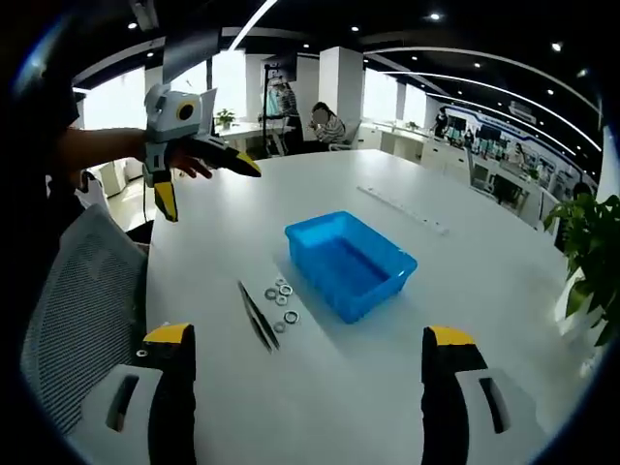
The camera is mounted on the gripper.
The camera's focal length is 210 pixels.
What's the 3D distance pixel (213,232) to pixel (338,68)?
4.395 metres
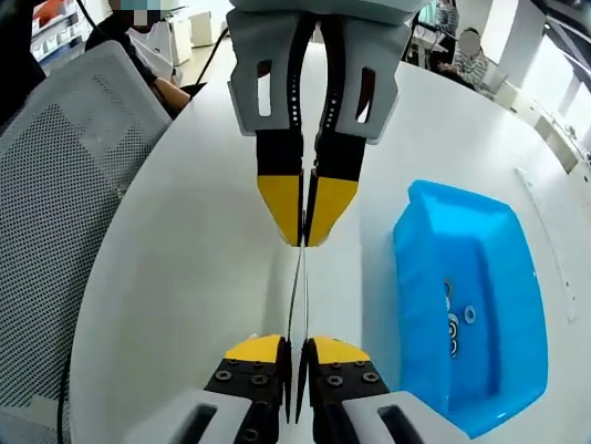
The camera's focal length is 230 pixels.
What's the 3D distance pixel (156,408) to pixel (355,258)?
0.179 metres
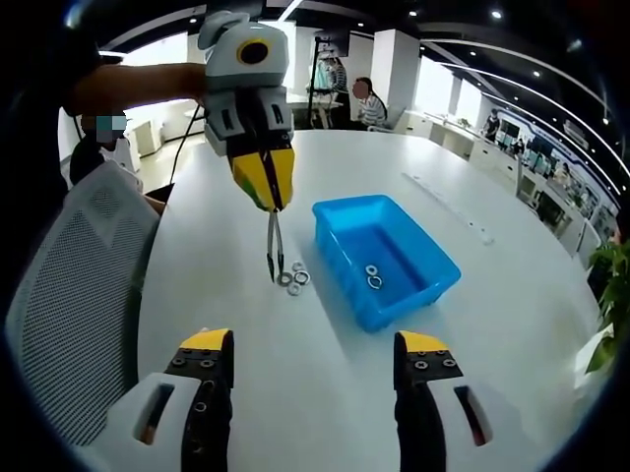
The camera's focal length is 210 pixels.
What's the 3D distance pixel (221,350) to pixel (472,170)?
1.000 metres
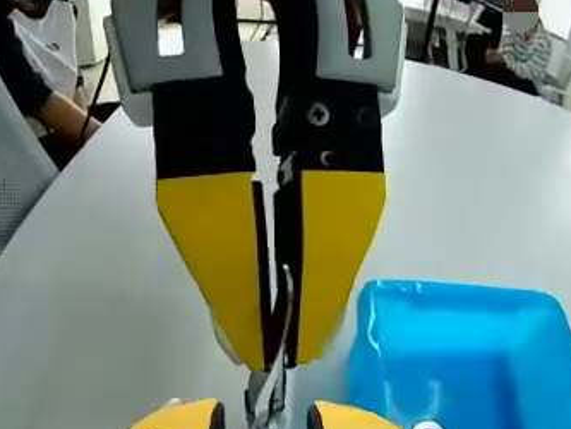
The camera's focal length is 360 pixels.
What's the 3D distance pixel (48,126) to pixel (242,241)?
0.706 metres
